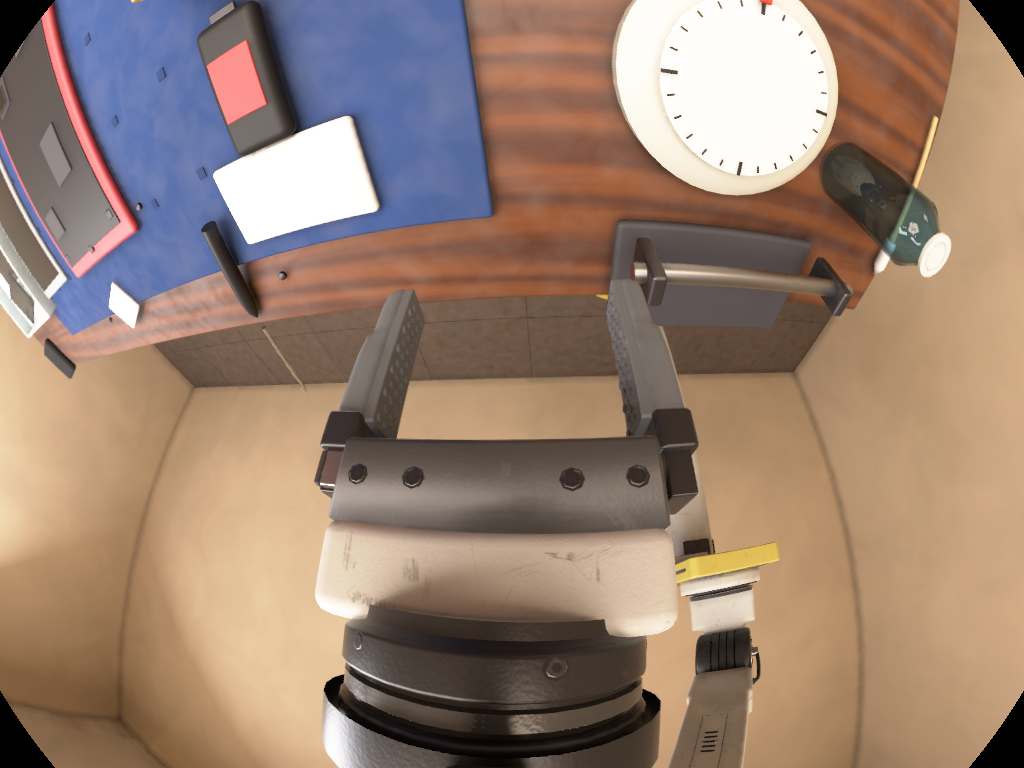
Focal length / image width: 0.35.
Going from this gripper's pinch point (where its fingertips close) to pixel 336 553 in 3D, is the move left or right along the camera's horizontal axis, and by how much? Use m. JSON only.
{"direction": "left", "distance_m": 0.034}

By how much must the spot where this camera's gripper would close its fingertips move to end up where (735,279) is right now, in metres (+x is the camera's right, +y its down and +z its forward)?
(0.170, -0.049, 0.103)

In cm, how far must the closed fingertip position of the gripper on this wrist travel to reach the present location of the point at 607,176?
20.2

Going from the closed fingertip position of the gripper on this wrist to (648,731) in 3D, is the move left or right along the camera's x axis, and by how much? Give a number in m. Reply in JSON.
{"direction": "right", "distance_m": 0.022}

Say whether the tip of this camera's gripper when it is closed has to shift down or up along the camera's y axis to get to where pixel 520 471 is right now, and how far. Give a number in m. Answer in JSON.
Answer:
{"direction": "down", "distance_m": 0.047}

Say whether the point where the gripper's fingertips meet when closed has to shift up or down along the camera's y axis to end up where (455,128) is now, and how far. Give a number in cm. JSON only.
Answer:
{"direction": "up", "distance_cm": 15.8}

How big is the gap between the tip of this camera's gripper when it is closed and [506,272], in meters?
0.227

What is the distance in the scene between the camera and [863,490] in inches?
39.03

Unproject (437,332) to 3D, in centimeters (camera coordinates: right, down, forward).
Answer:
(-31.8, -22.0, 150.5)

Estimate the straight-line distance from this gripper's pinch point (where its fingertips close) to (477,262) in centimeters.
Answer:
22.4

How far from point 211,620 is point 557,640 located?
6.951 feet

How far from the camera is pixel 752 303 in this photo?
1.083ft

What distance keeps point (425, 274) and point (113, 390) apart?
253.7 centimetres

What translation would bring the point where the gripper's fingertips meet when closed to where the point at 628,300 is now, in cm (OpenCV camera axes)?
(3.7, 0.4, -1.8)

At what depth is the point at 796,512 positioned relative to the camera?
117.6 cm

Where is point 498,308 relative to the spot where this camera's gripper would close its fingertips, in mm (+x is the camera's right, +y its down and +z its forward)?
(-53, -264, 1258)

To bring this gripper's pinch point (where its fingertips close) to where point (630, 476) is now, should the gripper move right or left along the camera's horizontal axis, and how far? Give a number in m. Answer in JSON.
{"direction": "right", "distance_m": 0.023}

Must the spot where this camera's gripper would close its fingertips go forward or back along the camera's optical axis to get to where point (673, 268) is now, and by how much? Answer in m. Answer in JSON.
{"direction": "forward", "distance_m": 0.107}

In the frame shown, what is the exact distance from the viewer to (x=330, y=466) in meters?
0.081

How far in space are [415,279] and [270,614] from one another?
1.671 m
